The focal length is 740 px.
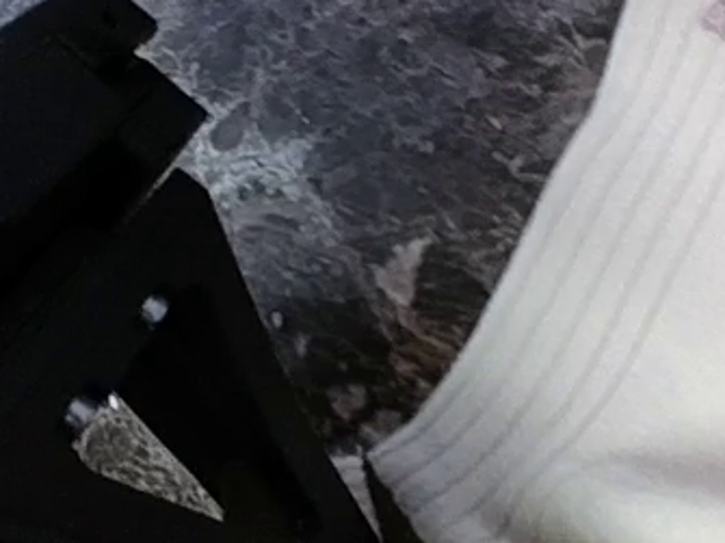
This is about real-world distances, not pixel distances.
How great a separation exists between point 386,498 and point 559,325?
4.7 cm

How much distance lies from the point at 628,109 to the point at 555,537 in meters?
0.07

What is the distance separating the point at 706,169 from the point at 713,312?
2.4 centimetres

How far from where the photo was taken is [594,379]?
116 millimetres

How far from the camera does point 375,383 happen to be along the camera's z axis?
0.15 meters

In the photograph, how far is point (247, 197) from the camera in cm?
19.6

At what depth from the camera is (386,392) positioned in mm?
148

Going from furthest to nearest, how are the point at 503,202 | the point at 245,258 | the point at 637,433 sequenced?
the point at 245,258 → the point at 503,202 → the point at 637,433

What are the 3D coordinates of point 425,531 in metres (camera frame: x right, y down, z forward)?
(0.011, 0.047, 0.128)

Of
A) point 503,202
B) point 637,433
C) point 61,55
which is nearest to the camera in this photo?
point 61,55

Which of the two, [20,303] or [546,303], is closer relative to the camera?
[20,303]

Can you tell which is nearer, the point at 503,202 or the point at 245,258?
the point at 503,202

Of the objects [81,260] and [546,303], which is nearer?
[81,260]

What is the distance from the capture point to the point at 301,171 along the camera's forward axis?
7.26 inches

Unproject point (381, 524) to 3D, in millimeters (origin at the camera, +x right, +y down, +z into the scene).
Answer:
(4, 48, 137)

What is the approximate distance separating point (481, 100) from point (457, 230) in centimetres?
2.9

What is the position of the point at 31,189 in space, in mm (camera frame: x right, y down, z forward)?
(-37, -9, 76)

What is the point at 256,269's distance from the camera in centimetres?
18.5

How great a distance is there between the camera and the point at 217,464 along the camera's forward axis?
0.436ft

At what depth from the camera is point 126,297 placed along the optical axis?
0.336 ft

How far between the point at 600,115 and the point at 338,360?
0.07 meters

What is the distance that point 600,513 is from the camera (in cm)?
10.5

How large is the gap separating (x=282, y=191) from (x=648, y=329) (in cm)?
10.4
